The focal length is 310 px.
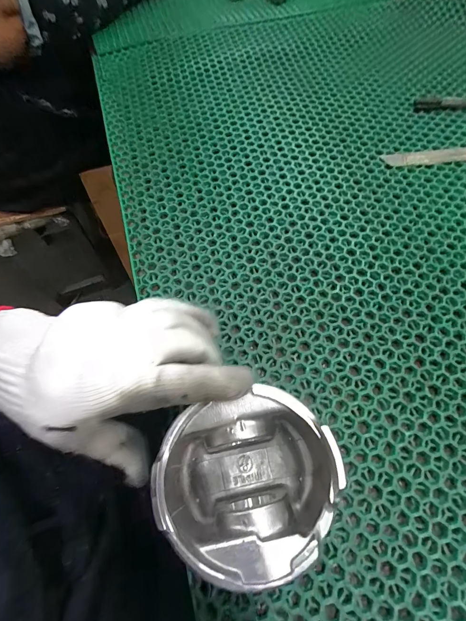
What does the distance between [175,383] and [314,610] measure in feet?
0.56

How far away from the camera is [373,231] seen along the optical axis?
303mm

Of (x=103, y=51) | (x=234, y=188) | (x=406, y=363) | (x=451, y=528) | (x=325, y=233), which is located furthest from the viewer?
(x=103, y=51)

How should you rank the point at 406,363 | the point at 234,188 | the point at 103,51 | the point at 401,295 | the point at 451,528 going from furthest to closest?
the point at 103,51 → the point at 234,188 → the point at 401,295 → the point at 406,363 → the point at 451,528

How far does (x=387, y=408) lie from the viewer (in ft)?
0.77

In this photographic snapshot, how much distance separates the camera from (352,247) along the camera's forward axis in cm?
29.5

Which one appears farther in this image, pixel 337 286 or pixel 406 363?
pixel 337 286

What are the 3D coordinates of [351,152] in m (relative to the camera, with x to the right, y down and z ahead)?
(0.134, -0.178, 0.349)

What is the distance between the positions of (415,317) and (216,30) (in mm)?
480

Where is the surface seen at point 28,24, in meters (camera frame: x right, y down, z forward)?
(-0.264, -0.370, 0.401)

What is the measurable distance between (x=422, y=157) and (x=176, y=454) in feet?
1.26

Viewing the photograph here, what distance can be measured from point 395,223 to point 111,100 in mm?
384

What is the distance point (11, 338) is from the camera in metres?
0.18

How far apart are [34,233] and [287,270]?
1.02m

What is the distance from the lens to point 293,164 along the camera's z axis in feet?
1.13

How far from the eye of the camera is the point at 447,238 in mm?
297

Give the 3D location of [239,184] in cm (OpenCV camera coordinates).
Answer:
(0.7, -13.8, 33.6)

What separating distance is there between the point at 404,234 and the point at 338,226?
0.06m

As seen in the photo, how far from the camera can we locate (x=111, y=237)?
0.80 metres

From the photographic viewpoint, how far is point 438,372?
9.62 inches

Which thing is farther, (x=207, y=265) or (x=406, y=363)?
(x=207, y=265)

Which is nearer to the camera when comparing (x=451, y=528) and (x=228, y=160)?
(x=451, y=528)

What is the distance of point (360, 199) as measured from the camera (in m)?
0.32
